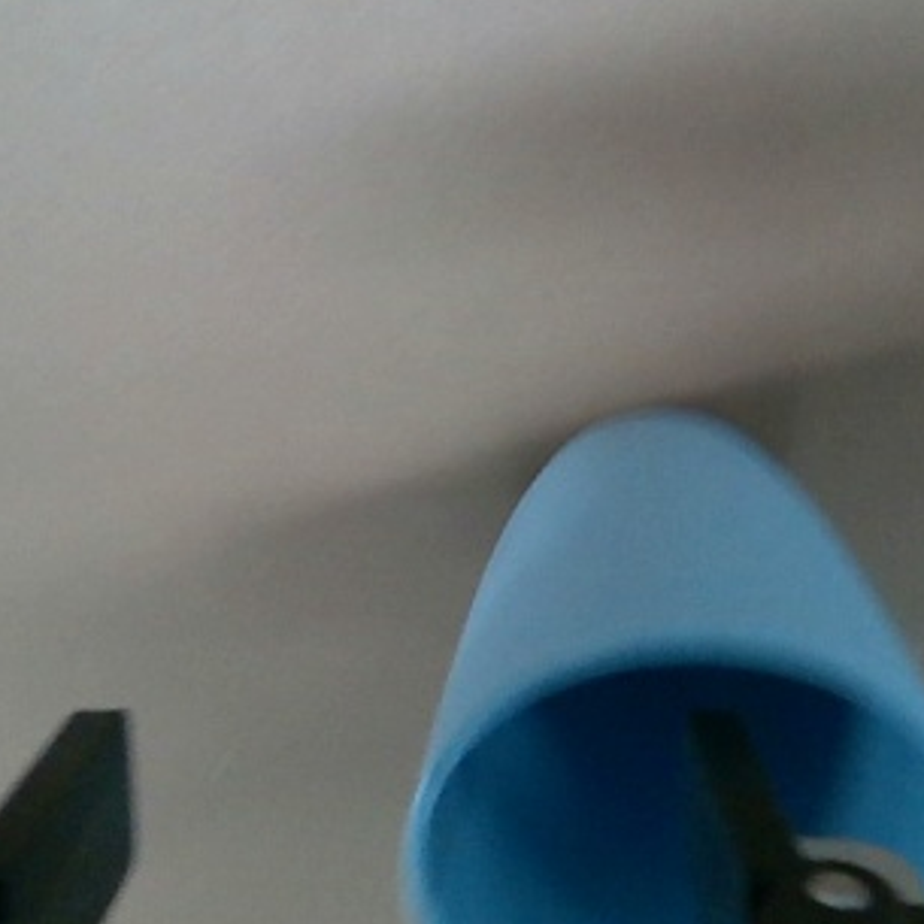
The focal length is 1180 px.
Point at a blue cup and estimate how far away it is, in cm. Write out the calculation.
Position in the image: (668, 583)
Edges: (418, 781), (902, 643)
Size in pixels = sqrt((902 - 418)^2 + (781 - 643)^2) = 503 px
True size: about 7.5 cm
Depth = focal length * true size / size in pixels = 1180 * 7.5 / 503 = 17.6 cm
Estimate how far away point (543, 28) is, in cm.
23.3
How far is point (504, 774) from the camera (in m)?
0.204
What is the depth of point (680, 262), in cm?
24.5
